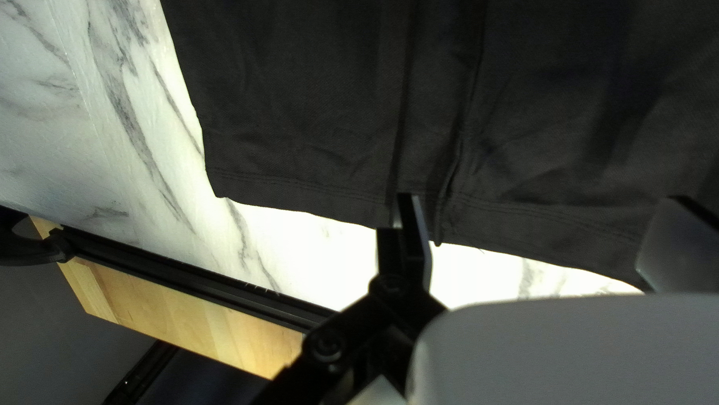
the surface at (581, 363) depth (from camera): 2.6 inches
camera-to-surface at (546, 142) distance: 7.0 inches
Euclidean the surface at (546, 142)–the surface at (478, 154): 1.2 inches
